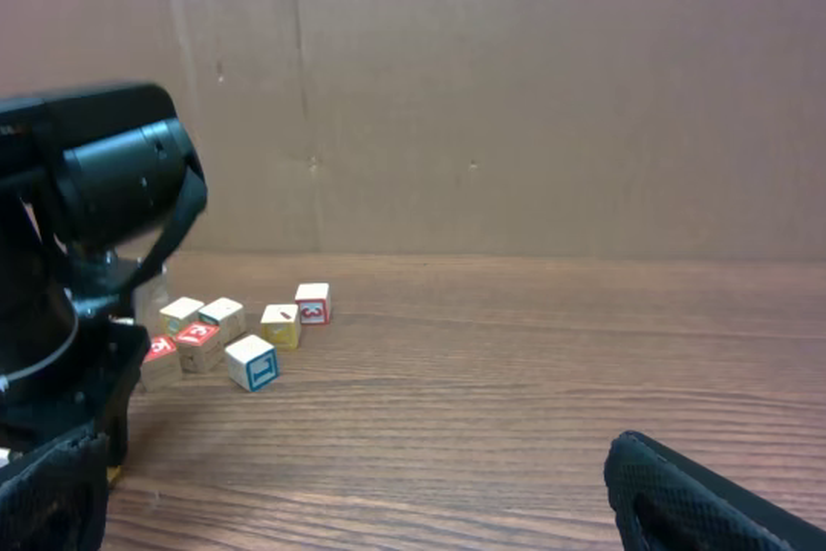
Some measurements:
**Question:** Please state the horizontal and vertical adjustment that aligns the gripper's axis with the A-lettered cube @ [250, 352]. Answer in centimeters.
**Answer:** left: 9.8 cm; down: 15.2 cm

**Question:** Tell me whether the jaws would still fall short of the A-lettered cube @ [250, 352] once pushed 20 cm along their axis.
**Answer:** yes

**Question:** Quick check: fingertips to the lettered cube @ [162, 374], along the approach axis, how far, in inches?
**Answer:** around 10.4 in

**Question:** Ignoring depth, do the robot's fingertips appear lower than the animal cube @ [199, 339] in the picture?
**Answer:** yes

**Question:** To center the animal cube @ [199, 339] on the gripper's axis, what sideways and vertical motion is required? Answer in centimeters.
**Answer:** left: 14.9 cm; down: 15.6 cm

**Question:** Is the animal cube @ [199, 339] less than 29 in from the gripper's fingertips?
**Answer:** yes

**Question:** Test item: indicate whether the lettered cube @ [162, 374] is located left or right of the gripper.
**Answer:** left

